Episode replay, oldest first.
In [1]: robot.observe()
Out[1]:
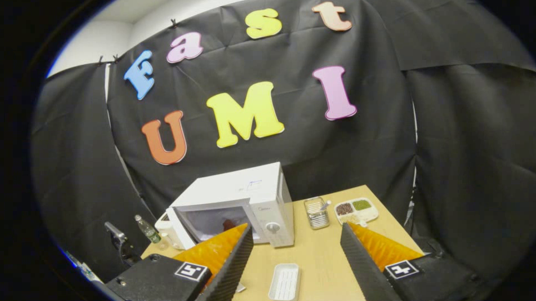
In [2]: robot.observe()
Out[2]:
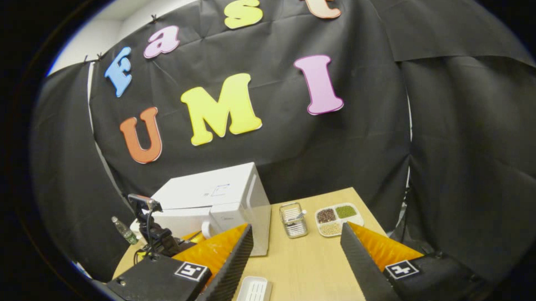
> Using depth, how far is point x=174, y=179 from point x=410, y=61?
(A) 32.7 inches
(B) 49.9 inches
B
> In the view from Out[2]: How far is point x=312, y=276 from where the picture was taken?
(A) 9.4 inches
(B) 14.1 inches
B
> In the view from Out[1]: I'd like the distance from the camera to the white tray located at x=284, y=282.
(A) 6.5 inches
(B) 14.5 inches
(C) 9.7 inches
B
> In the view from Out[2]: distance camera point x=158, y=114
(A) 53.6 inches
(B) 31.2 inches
B
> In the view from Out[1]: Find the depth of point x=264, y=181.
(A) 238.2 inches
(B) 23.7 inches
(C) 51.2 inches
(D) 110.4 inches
B
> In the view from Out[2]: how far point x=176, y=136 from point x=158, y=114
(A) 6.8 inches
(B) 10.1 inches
A
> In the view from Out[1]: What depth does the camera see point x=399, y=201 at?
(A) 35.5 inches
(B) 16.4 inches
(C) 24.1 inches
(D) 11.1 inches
A
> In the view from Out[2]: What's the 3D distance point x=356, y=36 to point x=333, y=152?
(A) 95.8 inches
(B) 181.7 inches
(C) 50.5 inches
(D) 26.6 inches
D
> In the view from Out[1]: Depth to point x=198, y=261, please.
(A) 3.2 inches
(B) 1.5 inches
A
